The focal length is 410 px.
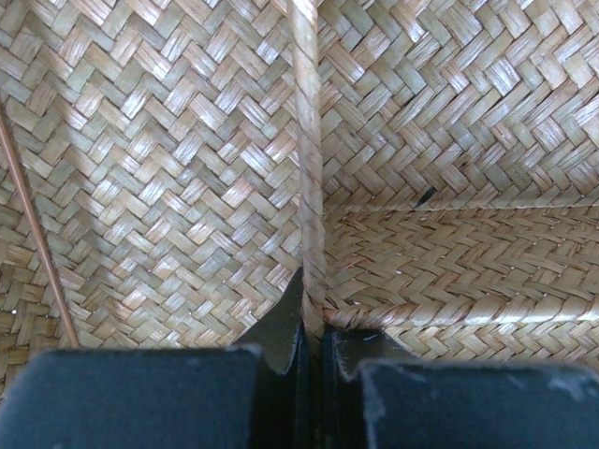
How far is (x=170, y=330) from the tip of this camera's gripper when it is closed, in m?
0.067

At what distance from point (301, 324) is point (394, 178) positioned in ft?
0.211

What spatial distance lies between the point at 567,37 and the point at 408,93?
0.049 metres

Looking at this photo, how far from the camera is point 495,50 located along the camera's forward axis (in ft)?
0.389

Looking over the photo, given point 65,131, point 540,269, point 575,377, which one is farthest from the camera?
point 65,131

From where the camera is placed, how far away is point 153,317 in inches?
6.52

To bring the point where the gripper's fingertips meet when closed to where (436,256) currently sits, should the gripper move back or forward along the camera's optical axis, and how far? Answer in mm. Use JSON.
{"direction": "back", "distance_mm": 33}

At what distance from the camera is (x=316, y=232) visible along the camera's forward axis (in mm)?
87

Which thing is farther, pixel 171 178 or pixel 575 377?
pixel 171 178

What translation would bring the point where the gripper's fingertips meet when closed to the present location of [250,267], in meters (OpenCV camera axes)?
(-0.026, -0.003, 0.008)

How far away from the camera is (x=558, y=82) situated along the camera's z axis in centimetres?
12.0

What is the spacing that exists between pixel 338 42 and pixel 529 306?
3.60 inches

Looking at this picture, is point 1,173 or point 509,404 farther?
point 1,173

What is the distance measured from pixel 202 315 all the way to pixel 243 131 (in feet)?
0.251

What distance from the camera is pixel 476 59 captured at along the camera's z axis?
0.393 ft

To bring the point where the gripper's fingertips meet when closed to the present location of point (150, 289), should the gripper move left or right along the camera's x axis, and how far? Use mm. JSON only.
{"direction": "left", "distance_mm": 65}

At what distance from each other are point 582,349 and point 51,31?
0.727 ft

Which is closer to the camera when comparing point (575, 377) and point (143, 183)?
point (575, 377)

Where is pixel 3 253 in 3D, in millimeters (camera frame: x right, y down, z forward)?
(-101, 10, 142)

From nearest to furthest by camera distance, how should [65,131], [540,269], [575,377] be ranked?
[575,377]
[540,269]
[65,131]

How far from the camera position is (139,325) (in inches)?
6.59

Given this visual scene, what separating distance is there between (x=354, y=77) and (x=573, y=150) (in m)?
0.076

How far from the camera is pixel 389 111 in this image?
0.415ft

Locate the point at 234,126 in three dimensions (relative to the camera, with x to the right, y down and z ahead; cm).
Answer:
(-2.1, -3.2, 13.5)

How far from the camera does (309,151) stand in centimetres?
8.0

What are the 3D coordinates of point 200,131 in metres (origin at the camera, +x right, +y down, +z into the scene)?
(-0.032, -0.031, 0.135)

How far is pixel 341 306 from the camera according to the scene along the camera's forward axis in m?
0.097
